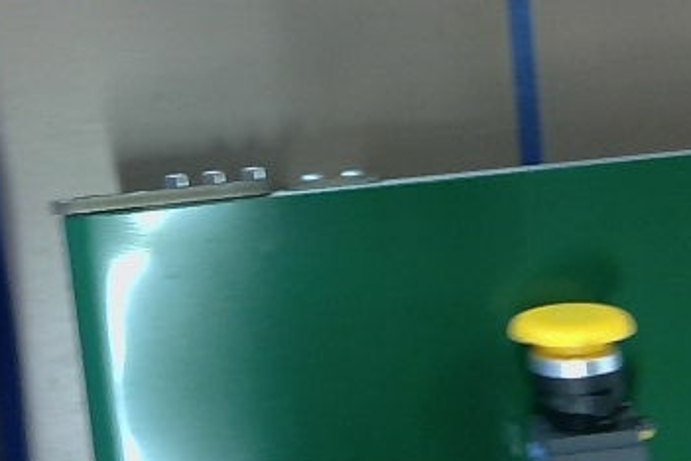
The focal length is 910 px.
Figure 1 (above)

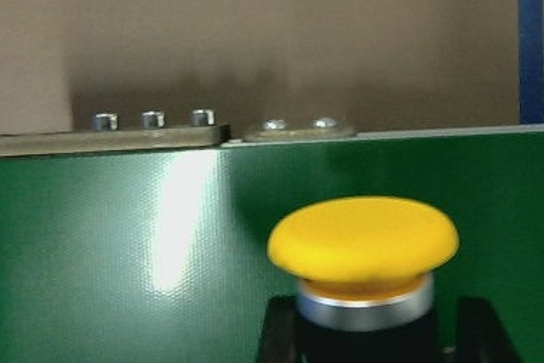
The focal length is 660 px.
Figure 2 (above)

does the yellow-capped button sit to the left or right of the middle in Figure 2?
right
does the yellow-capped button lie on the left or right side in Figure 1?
right
